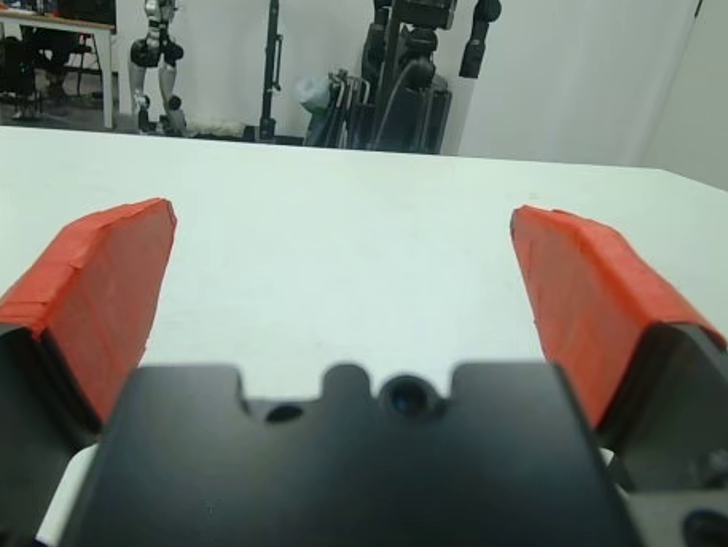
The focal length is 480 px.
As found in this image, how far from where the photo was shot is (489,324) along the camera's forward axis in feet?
0.959

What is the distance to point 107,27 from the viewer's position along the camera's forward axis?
2.787 m

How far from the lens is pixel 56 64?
10.568ft

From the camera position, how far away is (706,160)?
2621 millimetres

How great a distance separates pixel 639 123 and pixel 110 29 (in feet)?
10.673

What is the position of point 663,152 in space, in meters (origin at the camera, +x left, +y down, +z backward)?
(-1.772, -0.719, -2.884)

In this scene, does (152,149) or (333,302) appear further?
(152,149)

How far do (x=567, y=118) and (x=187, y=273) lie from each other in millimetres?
3040

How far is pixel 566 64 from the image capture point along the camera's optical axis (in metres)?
2.724

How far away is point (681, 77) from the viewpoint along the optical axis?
2.767 meters

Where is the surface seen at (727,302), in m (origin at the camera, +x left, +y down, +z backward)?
(-0.283, 0.022, -0.383)

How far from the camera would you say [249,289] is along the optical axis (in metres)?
0.277

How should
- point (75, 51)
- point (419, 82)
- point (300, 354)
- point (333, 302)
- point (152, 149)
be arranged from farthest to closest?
point (75, 51), point (419, 82), point (152, 149), point (333, 302), point (300, 354)

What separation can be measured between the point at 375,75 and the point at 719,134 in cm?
190.8

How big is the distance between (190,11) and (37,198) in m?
2.945

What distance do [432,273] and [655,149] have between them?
3.196m

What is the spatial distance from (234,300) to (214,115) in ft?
10.134

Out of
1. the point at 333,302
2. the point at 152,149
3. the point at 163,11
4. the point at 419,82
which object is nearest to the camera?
the point at 333,302

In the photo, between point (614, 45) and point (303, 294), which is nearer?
point (303, 294)

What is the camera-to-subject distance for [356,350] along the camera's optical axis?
0.243 meters

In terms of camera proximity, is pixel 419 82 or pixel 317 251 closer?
pixel 317 251

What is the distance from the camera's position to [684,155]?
2.745 metres

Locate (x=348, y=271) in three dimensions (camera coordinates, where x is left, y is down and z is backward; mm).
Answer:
(11, -1, -321)
